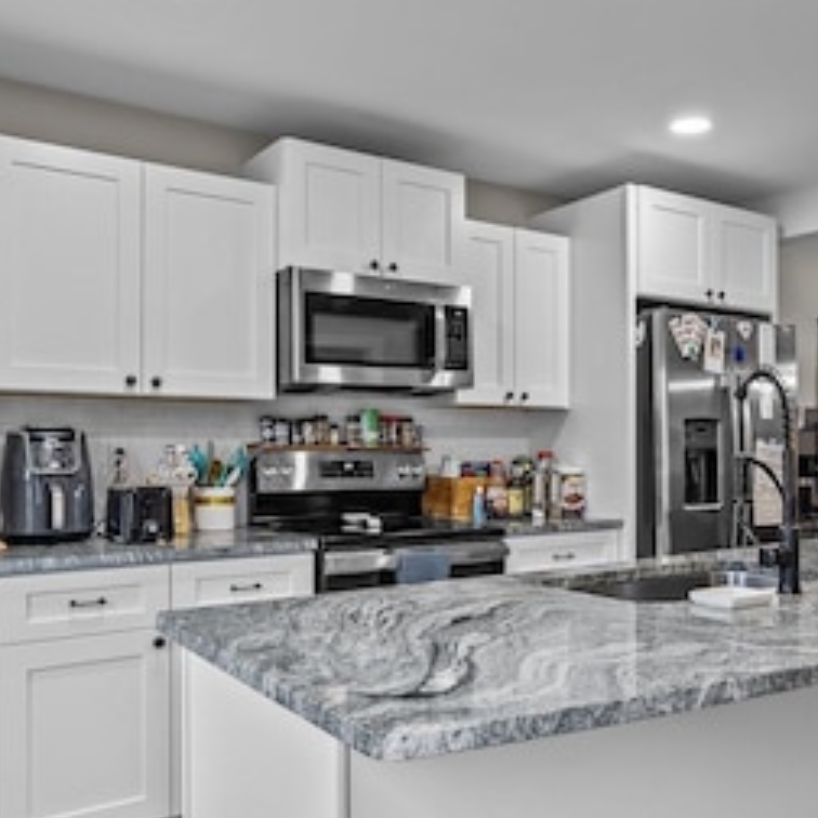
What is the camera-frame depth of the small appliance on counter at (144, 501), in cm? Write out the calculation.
Edges: (125, 448), (125, 544)
Actual span across the view: about 31.2 cm
Apparent span = 544 - 448 = 96 px
Focal length: about 990 px
Distance = focal length * actual span / apparent span = 990 * 31.2 / 96 = 321.8 cm
